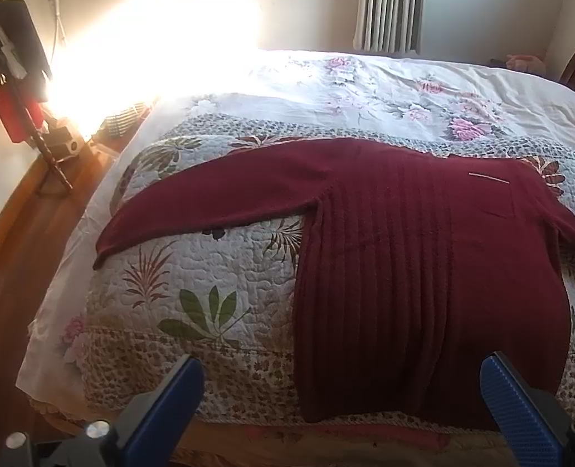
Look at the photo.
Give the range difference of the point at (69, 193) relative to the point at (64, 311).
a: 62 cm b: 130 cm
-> b: 130 cm
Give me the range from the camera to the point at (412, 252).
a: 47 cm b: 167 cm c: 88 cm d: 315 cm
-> a: 47 cm
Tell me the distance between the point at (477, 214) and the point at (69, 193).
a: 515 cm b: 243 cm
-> b: 243 cm
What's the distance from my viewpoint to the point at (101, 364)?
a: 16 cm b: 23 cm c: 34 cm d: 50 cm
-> d: 50 cm
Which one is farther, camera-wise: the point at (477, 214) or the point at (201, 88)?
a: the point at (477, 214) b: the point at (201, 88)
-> b: the point at (201, 88)
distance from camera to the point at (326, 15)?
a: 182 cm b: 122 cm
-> a: 182 cm
